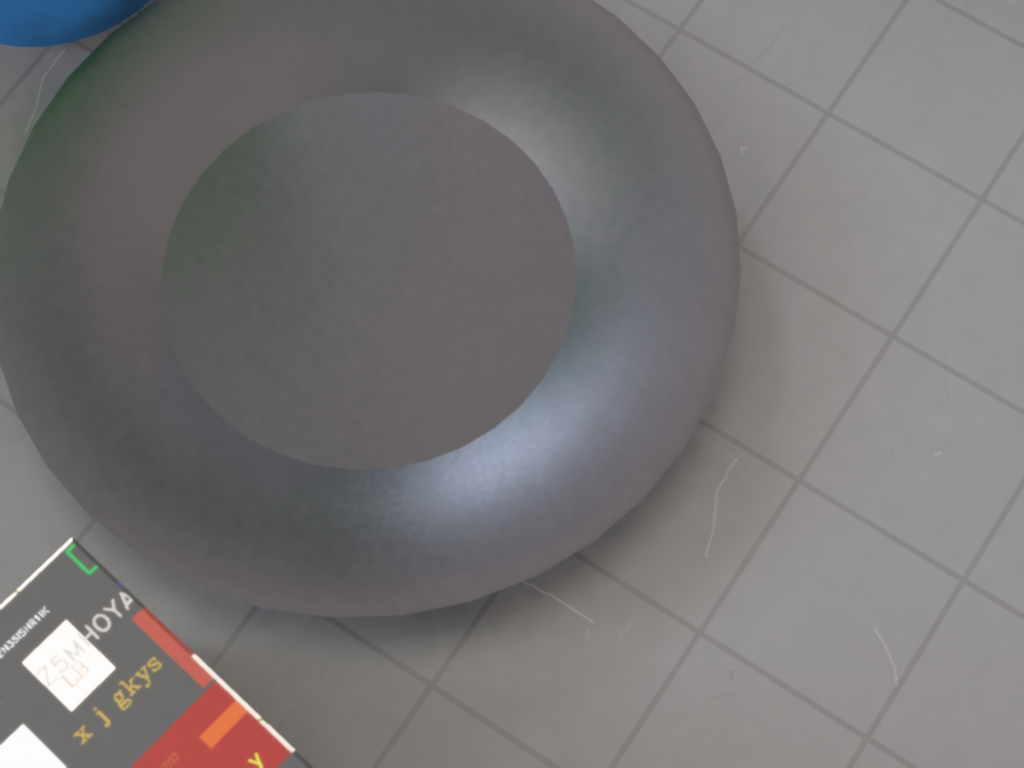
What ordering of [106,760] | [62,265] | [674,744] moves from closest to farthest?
1. [106,760]
2. [674,744]
3. [62,265]

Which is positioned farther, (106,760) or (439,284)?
(439,284)

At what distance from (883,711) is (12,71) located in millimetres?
259

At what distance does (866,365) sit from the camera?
486mm

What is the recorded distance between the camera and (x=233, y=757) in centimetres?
37.6

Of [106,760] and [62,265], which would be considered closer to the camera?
[106,760]

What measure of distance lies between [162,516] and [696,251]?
0.135 meters

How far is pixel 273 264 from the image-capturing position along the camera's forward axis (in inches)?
19.39

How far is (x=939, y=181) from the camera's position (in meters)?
0.503

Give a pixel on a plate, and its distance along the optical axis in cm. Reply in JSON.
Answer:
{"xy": [365, 291], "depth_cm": 49.0}

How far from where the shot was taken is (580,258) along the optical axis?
19.35 inches

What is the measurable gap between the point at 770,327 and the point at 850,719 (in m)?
0.093

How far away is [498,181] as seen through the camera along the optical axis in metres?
0.500

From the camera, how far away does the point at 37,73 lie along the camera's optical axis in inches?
20.34

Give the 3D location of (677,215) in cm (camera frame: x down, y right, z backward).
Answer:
(-3.9, 3.8, -48.7)

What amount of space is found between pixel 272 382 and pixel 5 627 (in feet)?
0.371

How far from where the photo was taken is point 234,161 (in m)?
0.503

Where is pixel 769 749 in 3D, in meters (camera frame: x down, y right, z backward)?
(0.079, 0.055, -0.453)
